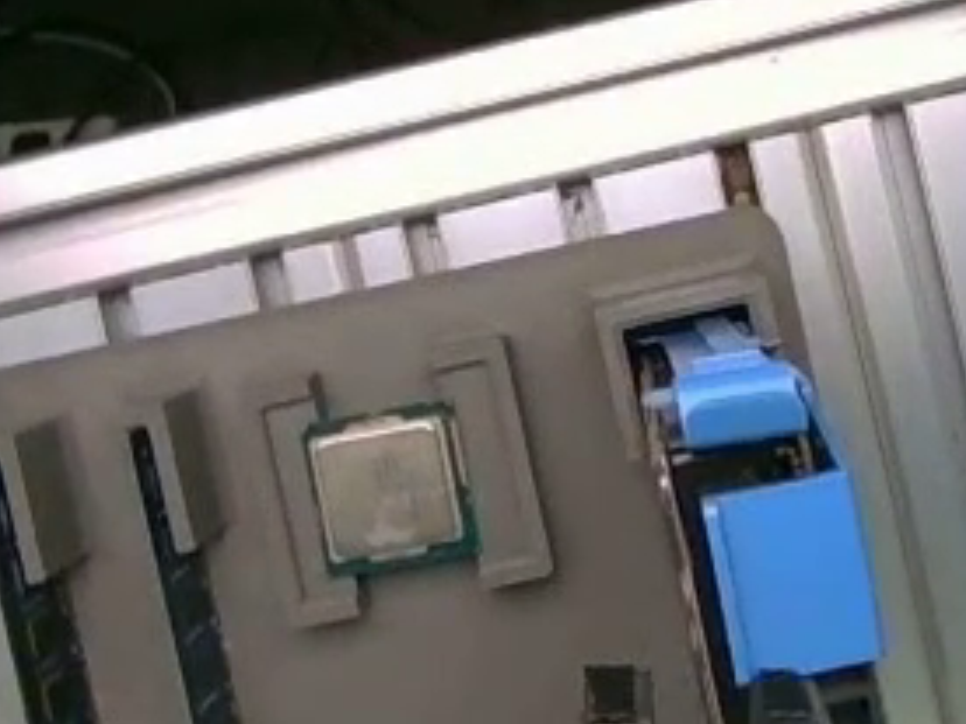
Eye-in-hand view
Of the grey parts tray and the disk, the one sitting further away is the grey parts tray.
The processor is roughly 0.03 meters across.
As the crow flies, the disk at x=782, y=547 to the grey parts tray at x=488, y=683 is 0.17 meters.
